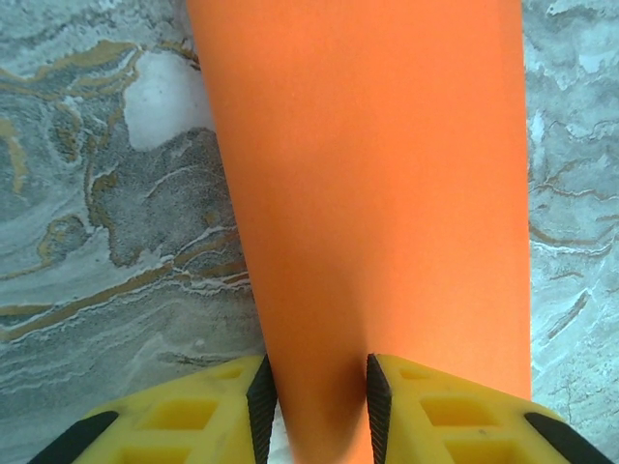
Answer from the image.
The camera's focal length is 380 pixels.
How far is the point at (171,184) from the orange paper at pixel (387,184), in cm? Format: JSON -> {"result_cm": 4.8}
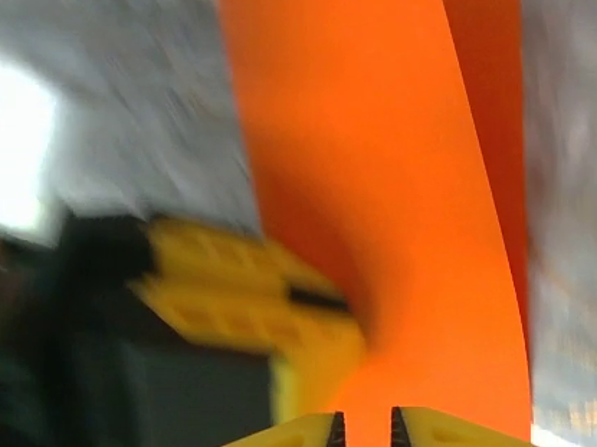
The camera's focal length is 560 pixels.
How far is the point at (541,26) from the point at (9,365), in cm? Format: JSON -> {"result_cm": 14.4}
